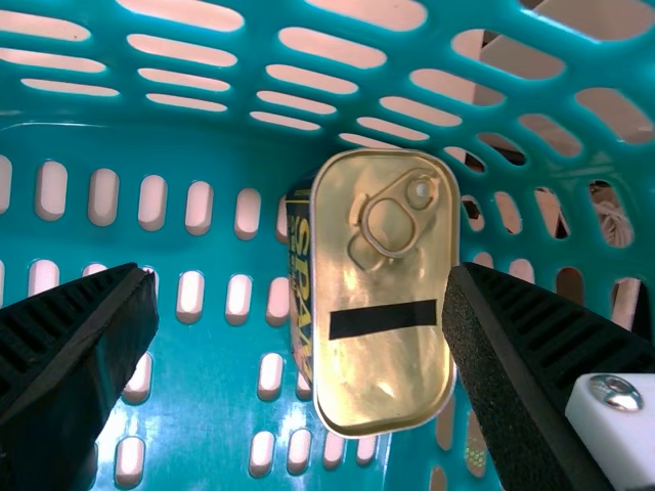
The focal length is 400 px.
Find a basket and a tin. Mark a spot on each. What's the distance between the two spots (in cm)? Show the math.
Basket: at (160, 122), depth ~ 15.1 cm
Tin: at (374, 220), depth ~ 13.6 cm
Offset in the image plane ~ 8.8 cm
Depth offset = 15.1 - 13.6 = 1.5 cm
Total distance = sqrt(offset in the image plane**2 + depth offset**2) = sqrt(8.8**2 + 1.5**2) = 8.9 cm
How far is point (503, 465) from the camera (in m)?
0.08
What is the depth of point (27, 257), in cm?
14.4
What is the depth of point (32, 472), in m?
0.06
